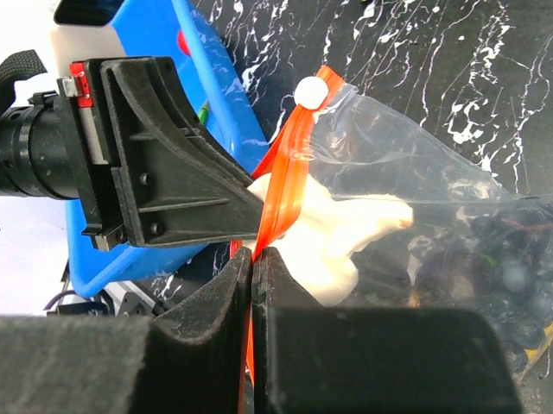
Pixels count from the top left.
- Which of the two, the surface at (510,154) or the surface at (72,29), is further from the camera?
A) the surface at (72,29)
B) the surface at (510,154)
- B
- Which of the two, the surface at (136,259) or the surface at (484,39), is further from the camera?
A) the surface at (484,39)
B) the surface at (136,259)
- B
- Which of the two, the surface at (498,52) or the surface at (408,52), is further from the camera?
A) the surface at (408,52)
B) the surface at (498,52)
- A
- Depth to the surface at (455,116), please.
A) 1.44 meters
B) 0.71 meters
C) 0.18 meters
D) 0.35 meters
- D
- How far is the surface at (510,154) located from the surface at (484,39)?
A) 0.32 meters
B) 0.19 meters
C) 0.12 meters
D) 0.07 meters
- C
